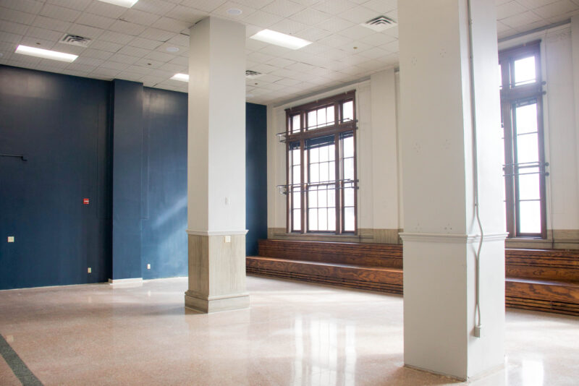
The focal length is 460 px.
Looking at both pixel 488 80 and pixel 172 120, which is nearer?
pixel 488 80

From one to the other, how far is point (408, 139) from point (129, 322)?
4.04 metres

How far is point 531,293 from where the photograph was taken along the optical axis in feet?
20.0

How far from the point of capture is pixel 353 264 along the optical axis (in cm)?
902

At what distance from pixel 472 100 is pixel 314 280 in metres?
6.08

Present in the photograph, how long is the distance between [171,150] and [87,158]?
176 cm

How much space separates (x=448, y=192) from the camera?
3.60m

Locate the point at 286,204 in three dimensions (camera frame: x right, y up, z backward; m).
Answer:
(-0.08, -0.29, -11.16)

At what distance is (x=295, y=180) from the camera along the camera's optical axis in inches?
436

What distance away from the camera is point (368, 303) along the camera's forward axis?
6762 millimetres

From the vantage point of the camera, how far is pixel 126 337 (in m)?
4.98

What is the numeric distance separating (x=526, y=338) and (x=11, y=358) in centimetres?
496

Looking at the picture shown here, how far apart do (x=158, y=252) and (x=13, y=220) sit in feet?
9.09

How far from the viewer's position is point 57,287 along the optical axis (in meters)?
8.62

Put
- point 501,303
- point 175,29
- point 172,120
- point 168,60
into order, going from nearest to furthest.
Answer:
point 501,303, point 175,29, point 168,60, point 172,120

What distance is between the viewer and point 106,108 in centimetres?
945

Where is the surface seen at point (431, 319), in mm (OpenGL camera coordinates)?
(1119, -999, -3635)

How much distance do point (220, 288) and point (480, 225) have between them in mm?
3857

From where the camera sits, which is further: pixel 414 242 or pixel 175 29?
pixel 175 29

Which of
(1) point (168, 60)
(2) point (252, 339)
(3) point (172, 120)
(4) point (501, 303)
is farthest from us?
(3) point (172, 120)

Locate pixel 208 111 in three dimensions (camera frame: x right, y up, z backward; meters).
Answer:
(-1.13, 1.13, -6.42)

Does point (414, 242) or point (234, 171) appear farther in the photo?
point (234, 171)

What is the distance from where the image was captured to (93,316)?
20.0 ft
